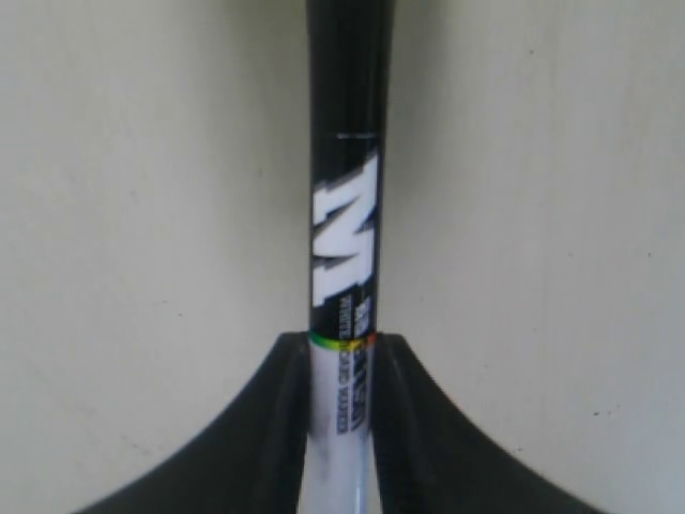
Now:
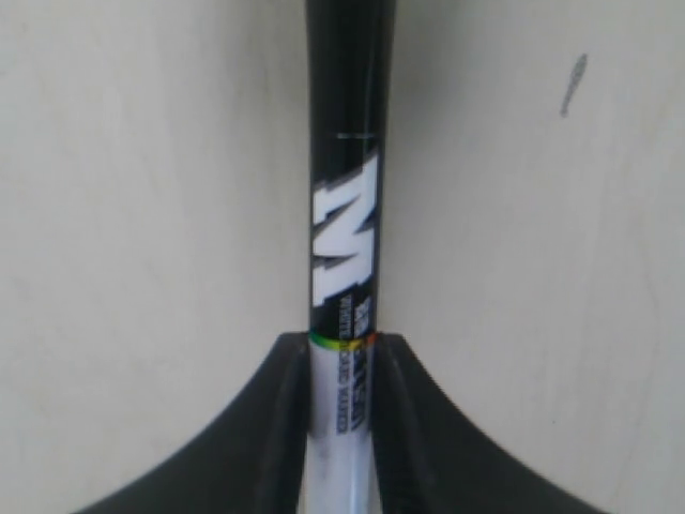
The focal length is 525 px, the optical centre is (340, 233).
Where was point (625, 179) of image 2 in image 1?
out of view
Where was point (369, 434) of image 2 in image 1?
moved
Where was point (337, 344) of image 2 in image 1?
moved
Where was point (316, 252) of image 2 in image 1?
moved
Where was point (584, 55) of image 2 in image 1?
out of view
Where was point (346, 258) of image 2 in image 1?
moved
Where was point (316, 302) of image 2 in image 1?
moved
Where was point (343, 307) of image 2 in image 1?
moved
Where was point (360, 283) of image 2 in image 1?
moved
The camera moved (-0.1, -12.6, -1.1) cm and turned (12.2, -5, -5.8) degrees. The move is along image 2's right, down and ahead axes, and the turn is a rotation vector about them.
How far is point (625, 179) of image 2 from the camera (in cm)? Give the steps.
Same point in image 1: out of view, so can't triangulate
Estimated depth ≈ 12.5 cm
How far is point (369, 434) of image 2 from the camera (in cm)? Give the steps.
Same point in image 1: it moved, so can't triangulate
Estimated depth ≈ 11.3 cm
